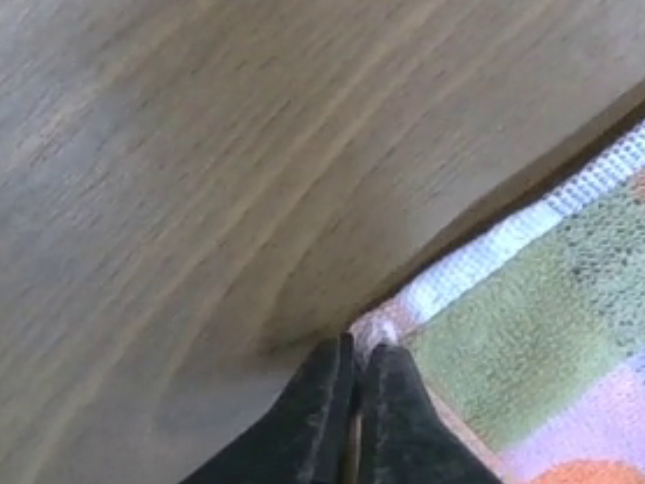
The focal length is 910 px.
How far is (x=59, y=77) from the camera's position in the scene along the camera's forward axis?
136 millimetres

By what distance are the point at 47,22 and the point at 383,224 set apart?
5.8cm

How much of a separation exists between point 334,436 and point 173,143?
58 mm

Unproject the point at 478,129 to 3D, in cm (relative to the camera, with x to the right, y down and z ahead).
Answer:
(2.5, -1.8, 14.2)

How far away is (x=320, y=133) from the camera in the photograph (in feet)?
0.462

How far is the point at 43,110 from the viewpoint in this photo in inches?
5.43

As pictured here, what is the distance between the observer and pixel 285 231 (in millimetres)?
146

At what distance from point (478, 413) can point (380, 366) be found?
39mm

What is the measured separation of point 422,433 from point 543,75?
65mm

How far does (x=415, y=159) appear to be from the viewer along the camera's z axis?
14.3 cm

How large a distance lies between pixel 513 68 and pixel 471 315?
0.042 m

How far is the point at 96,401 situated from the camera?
155mm

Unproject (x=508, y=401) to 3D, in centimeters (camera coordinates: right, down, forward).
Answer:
(3.3, 2.8, 15.9)

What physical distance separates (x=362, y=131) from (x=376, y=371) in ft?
0.124

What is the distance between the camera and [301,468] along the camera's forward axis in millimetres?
92

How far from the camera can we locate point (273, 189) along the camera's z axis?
14.4cm

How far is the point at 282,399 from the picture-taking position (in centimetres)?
11.6

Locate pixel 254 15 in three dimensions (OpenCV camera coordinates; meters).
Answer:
(-0.010, -0.033, 0.134)
